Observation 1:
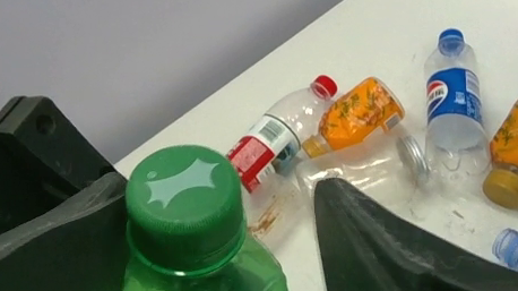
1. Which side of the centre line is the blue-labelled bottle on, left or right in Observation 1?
right
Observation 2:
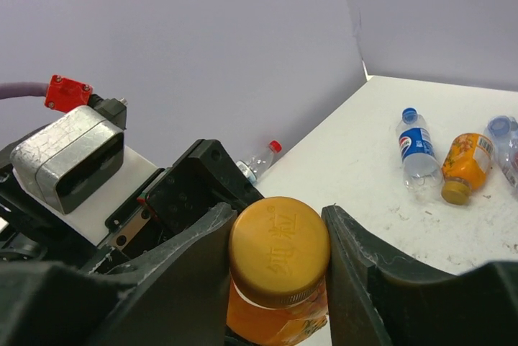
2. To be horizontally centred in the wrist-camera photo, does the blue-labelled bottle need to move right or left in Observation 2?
left
